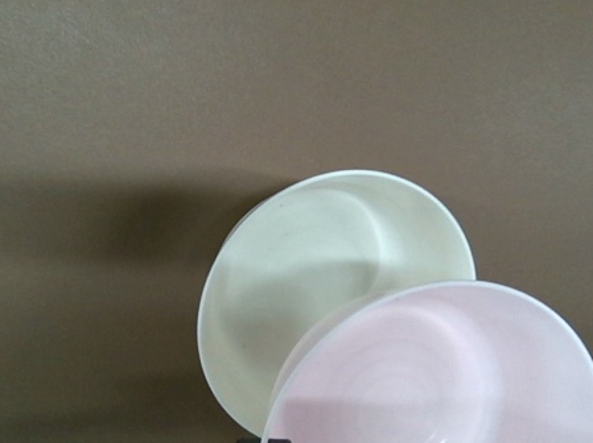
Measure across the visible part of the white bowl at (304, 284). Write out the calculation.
Actual span ≈ 13.3 cm
Edges: (200, 362), (430, 195)
Apparent span = √((430 − 200)² + (362 − 195)²) = 284 px
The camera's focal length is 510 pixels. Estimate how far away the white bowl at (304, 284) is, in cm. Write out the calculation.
Depth = focal length × actual span ÷ apparent span = 510 × 13.3 ÷ 284 = 23.9 cm
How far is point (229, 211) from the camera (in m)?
0.232
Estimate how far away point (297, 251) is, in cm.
24.1
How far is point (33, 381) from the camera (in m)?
0.228
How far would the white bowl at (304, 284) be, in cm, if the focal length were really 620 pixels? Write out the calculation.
Depth = focal length × actual span ÷ apparent span = 620 × 13.3 ÷ 284 = 29.0 cm
